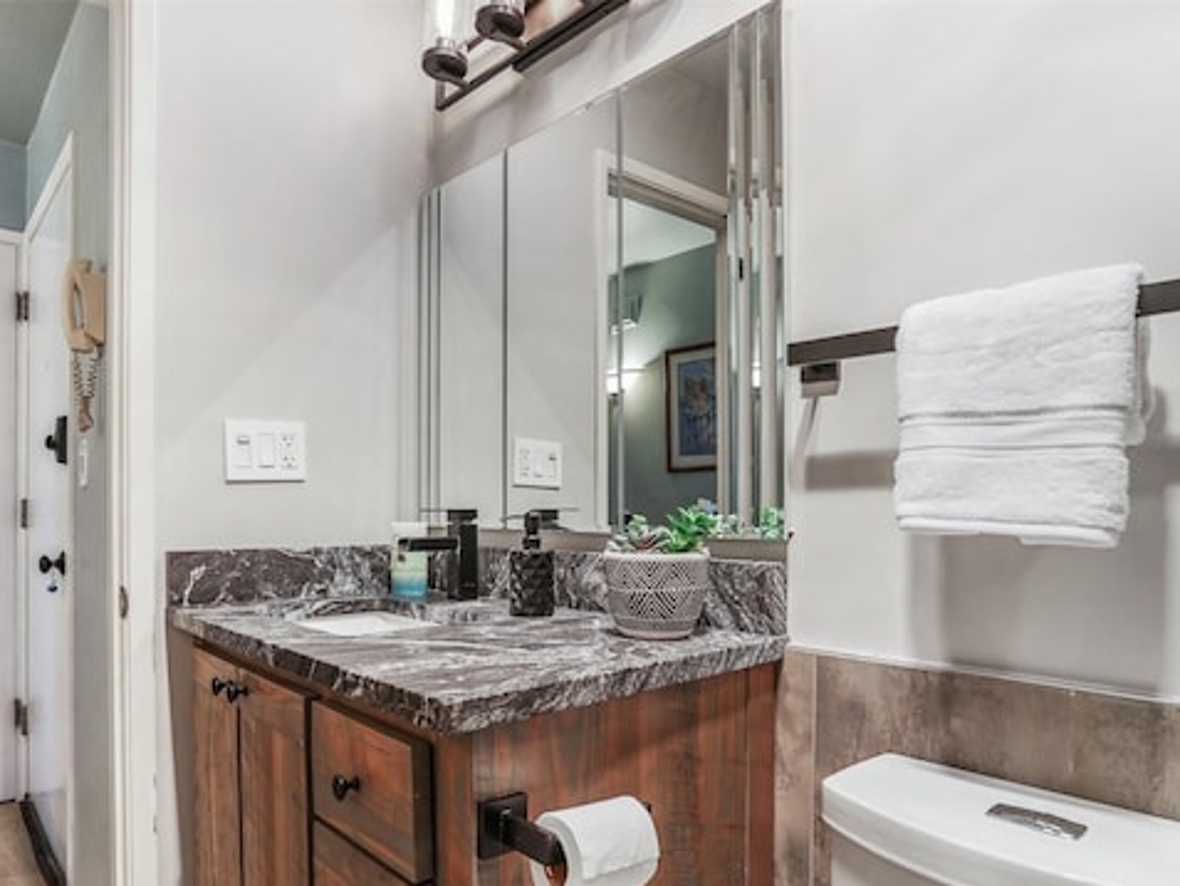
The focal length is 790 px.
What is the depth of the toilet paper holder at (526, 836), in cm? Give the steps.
Opposite edges: (477, 848), (564, 848)
Real span ≈ 8.0 cm
Apparent span = 564 - 477 = 87 px
Depth = focal length × real span / apparent span = 790 × 8.0 / 87 = 72.6 cm
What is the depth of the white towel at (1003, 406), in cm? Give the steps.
Opposite edges: (1028, 280), (1028, 544)
Real span ≈ 25.0 cm
Apparent span = 544 - 280 = 264 px
Depth = focal length × real span / apparent span = 790 × 25.0 / 264 = 74.8 cm
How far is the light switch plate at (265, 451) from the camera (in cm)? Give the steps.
Opposite edges: (223, 451), (307, 451)
Real span ≈ 15.8 cm
Apparent span = 307 - 223 = 84 px
Depth = focal length × real span / apparent span = 790 × 15.8 / 84 = 148.6 cm
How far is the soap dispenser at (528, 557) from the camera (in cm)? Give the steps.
Opposite edges: (528, 511), (532, 617)
Real span ≈ 17.4 cm
Apparent span = √((532 - 528)² + (617 - 511)²) = 106 px
Depth = focal length × real span / apparent span = 790 × 17.4 / 106 = 129.7 cm
